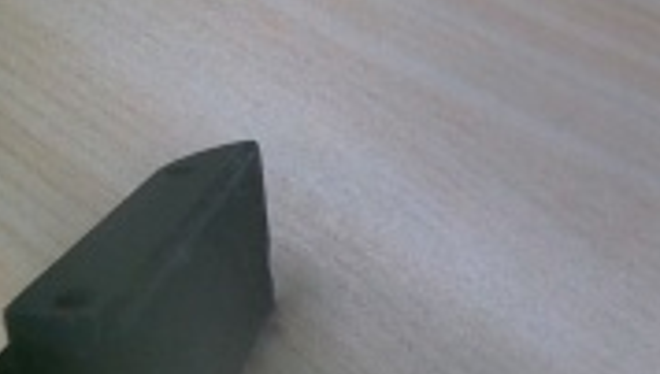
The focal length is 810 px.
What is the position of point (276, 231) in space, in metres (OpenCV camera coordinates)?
(-0.007, 0.006, 0.114)

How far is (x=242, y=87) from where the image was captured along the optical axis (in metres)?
0.12

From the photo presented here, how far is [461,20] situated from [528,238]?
0.04 metres

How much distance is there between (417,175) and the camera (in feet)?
0.37

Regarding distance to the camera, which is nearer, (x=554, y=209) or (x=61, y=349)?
(x=61, y=349)

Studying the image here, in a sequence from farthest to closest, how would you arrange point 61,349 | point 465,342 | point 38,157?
point 38,157 → point 465,342 → point 61,349

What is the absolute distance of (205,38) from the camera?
0.13 metres

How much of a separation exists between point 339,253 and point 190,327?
41 mm

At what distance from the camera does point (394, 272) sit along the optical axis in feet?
0.35

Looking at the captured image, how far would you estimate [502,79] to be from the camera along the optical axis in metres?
0.12

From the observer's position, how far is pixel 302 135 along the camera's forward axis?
0.12 metres

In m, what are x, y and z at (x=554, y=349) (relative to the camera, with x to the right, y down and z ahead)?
(0.028, 0.021, 0.099)

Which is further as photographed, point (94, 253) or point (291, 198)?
point (291, 198)

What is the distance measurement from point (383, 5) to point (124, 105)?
0.04m

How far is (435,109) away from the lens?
0.12 metres

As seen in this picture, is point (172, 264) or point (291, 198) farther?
point (291, 198)

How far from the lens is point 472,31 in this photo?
0.12m

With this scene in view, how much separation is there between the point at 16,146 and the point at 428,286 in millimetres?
64

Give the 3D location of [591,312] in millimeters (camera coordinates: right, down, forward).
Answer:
(33, 16, 100)

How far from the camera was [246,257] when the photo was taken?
0.08 metres

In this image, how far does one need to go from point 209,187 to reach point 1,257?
0.05m

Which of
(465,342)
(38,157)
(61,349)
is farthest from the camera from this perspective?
(38,157)

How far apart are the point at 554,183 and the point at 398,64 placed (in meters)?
0.03
